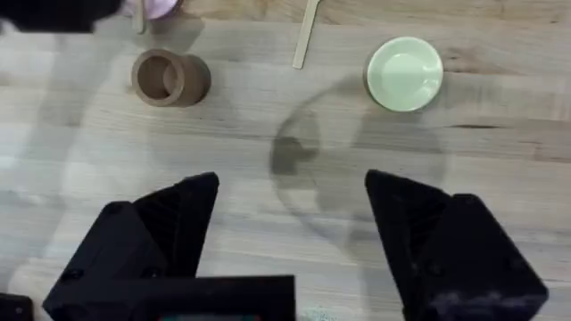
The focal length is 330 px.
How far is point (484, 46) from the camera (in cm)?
35.1
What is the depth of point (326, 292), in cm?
41.0
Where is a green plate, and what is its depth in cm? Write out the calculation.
Location: (405, 70)
Opposite edges: (377, 101), (432, 47)
Apparent size = sqrt((432 - 377)^2 + (101 - 47)^2) = 77 px
True size ≈ 8.0 cm
Distance = focal length * true size / apparent size = 330 * 8.0 / 77 = 34.3 cm
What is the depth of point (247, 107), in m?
0.386
